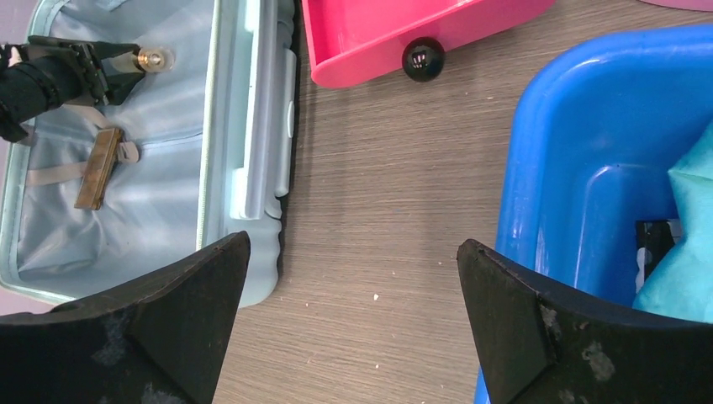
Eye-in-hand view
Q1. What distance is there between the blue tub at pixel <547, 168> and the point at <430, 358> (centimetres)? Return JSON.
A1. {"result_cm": 19.8}

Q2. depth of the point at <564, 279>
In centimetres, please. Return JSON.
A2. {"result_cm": 26.2}

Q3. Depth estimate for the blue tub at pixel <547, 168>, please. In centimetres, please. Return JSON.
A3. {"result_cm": 18.8}

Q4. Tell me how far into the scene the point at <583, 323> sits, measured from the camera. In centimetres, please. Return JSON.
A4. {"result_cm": 6.7}

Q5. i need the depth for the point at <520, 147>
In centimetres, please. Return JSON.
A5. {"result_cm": 18.2}

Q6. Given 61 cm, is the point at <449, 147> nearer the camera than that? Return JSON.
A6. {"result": true}

